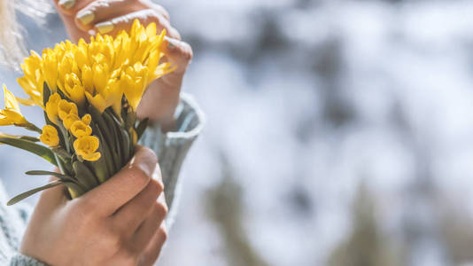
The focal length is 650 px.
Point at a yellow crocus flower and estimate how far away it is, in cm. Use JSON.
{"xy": [135, 83], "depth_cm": 44.2}
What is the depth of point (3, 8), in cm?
61.9
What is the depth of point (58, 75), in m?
0.438
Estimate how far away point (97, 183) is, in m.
0.488
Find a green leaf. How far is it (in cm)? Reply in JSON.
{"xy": [115, 139], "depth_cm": 48.1}
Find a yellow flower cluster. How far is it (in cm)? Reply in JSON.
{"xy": [89, 82], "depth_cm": 43.8}
